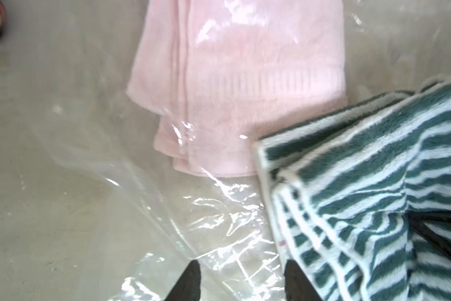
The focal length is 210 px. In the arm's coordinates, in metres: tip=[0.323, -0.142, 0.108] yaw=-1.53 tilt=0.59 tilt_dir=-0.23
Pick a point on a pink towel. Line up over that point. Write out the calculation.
Pink towel: pixel (238, 70)
Where the gripper would land: (227, 224)
Gap right in the image: about 0.004 m
Gap up in the image: about 0.113 m
Image right, in the arm's axes = (cos(yaw), sin(yaw)) = (cos(-1.53), sin(-1.53)) = (0.041, -0.999)
Image up, in the arm's axes = (-sin(yaw), cos(yaw)) = (0.999, 0.041)
Move = gap right * image right + gap up * image up = 0.004 * (0.041, -0.999) + 0.113 * (0.999, 0.041) = (0.113, 0.001) m
New position = tip + move = (0.323, -0.142) + (0.113, 0.001) = (0.436, -0.141) m
Length of the move = sqrt(0.113^2 + 0.001^2) = 0.113 m
Lined up to begin with (within 0.02 m)? 0.113 >= 0.02, so no
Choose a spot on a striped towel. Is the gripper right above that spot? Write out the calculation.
Striped towel: pixel (393, 156)
Where the gripper would land: (227, 224)
Gap right in the image: about 0.112 m
Gap up in the image: about 0.053 m
Image right, in the arm's axes = (cos(yaw), sin(yaw)) = (cos(-1.53), sin(-1.53)) = (0.041, -0.999)
Image up, in the arm's axes = (-sin(yaw), cos(yaw)) = (0.999, 0.041)
Move = gap right * image right + gap up * image up = 0.112 * (0.041, -0.999) + 0.053 * (0.999, 0.041) = (0.058, -0.110) m
New position = tip + move = (0.323, -0.142) + (0.058, -0.110) = (0.381, -0.252) m
Length of the move = sqrt(0.058^2 + (-0.110)^2) = 0.124 m
Lined up (within 0.02 m)? 0.124 >= 0.02, so no
